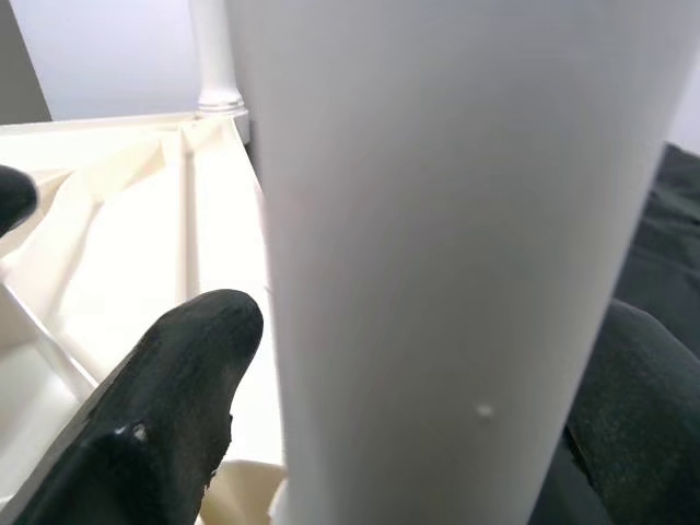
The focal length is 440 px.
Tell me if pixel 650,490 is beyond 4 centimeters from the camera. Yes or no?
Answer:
Yes.
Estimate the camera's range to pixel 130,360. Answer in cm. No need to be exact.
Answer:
Measured from the camera, pixel 130,360 is 6 centimeters away.
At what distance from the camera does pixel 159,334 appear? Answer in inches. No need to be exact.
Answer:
From the viewpoint of this photo, pixel 159,334 is 3 inches away.
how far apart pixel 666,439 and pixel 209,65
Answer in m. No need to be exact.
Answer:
The distance separating pixel 666,439 and pixel 209,65 is roughly 0.51 meters.
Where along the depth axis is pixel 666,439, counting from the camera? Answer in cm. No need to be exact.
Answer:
From the lens, pixel 666,439 is about 6 centimeters away.
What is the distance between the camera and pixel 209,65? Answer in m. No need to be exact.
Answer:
Pixel 209,65 has a depth from the camera of 0.47 meters.
